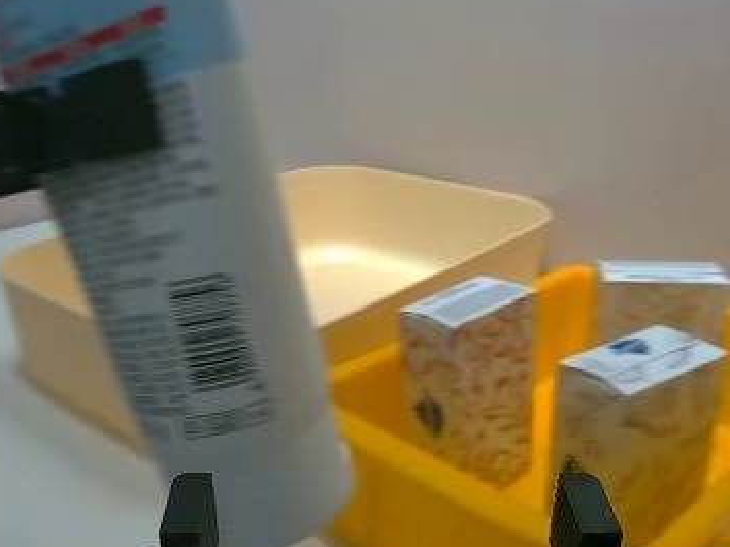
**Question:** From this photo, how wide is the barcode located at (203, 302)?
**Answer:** Side to side, the width of the barcode located at (203, 302) is about 0.6 inches.

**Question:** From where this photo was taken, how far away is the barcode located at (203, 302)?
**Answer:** The barcode located at (203, 302) appears at a camera distance of 7.2 inches.

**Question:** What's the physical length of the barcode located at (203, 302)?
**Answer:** The actual length of the barcode located at (203, 302) is close to 1.1 inches.

